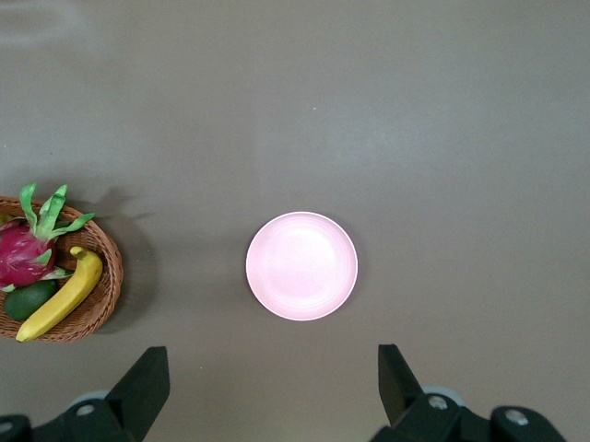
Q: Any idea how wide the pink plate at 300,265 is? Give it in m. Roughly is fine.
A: 0.20 m or so.
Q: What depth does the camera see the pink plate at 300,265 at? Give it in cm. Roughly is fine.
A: It's roughly 64 cm from the lens.
